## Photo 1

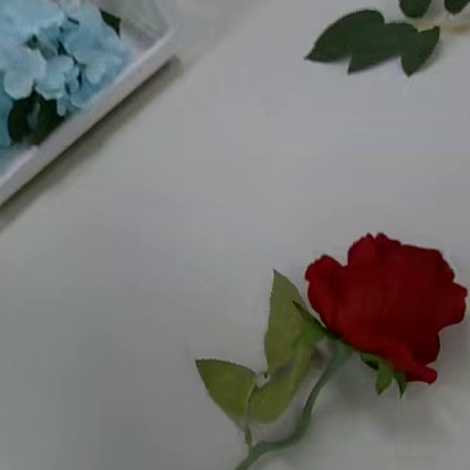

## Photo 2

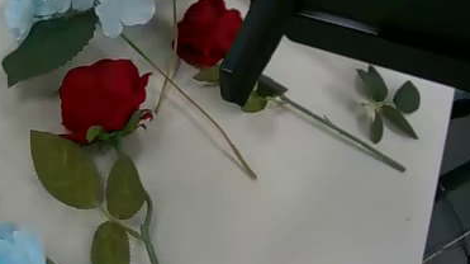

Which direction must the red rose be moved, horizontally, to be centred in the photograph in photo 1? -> left
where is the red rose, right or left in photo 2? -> left
